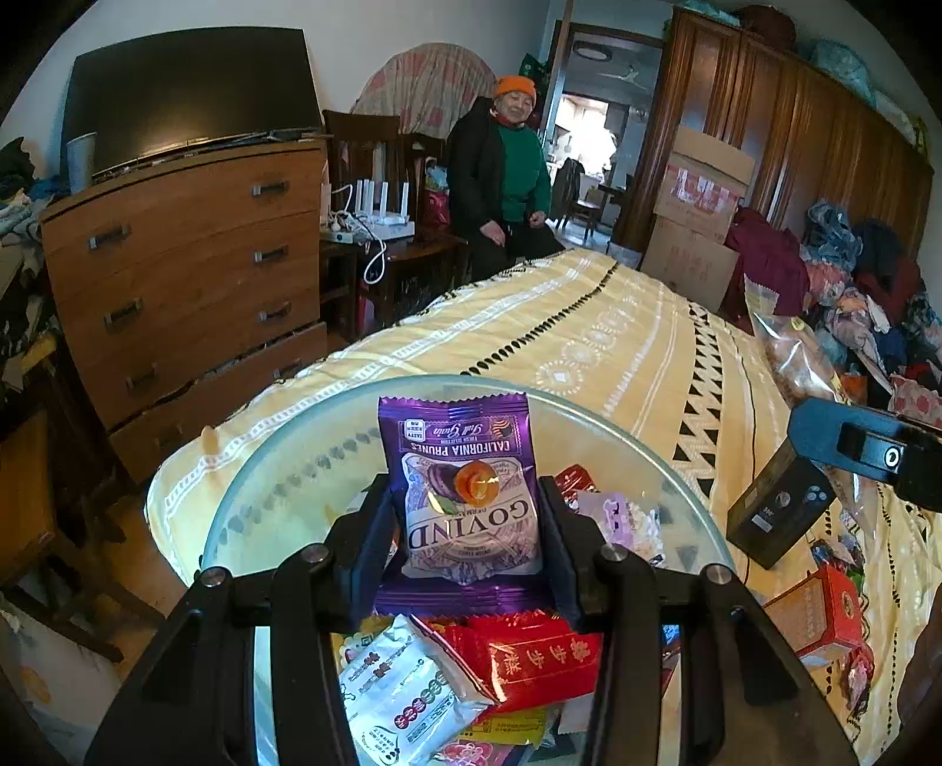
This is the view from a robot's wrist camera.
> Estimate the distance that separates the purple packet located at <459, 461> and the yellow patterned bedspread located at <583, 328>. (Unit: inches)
26 inches
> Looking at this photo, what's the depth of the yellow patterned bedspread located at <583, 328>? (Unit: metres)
0.70 metres
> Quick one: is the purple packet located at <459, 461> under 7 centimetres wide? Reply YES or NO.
YES
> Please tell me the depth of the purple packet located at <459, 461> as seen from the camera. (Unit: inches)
4 inches
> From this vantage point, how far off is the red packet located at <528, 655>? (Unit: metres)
0.16 metres
